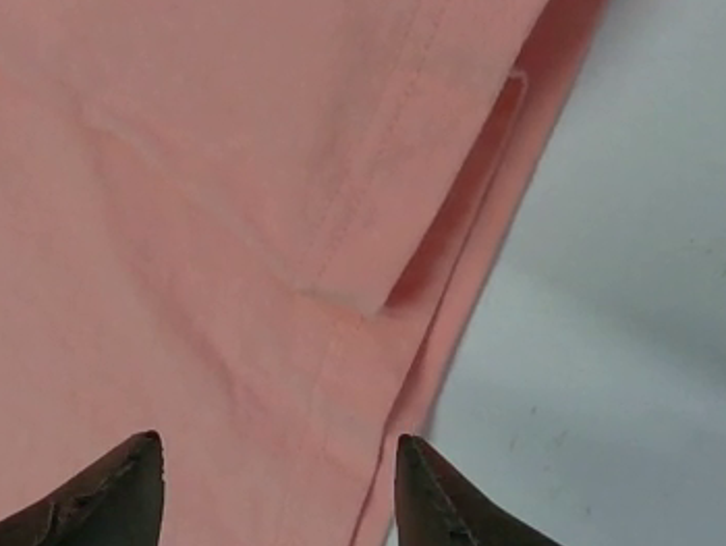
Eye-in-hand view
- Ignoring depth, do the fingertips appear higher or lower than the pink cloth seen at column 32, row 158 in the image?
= lower
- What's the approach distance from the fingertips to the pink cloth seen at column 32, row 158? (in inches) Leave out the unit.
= 5.3
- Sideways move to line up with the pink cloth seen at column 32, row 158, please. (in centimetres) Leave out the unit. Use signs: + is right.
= -8.4
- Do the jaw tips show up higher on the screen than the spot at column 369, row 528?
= yes
